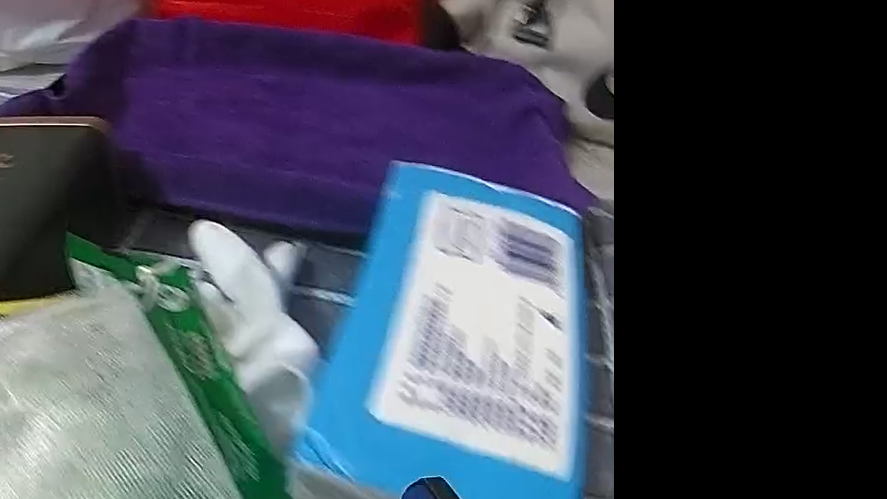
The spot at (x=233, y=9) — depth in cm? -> 46.2
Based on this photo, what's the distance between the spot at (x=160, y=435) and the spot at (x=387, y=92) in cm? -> 35.1
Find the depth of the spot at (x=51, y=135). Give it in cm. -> 26.5
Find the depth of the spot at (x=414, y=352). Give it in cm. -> 18.2
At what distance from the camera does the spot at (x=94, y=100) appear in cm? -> 38.6
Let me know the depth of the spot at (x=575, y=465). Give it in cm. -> 15.6
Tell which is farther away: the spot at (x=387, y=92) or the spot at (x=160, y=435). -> spot at (x=387, y=92)
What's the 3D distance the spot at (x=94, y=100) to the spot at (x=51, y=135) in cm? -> 13.3
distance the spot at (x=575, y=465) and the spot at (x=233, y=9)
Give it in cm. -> 42.6
